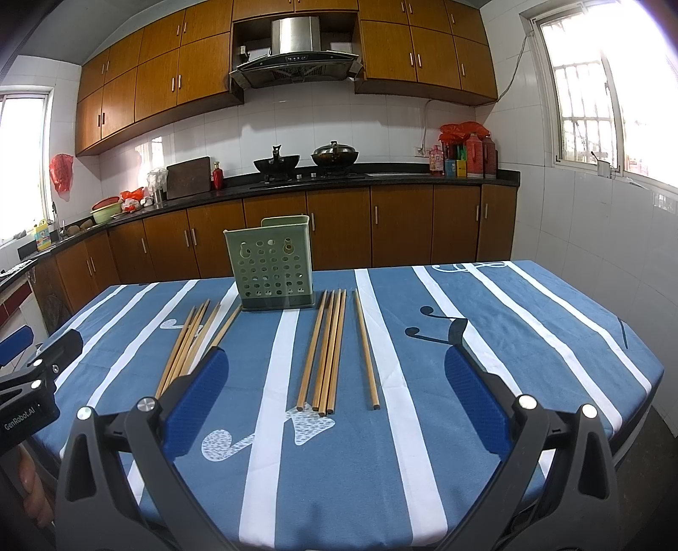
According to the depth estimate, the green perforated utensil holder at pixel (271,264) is 0.399 m from the camera.
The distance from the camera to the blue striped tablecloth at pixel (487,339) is 0.318 m.
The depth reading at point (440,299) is 0.433 m.
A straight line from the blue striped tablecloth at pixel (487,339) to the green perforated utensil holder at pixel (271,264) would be 0.343 m long.
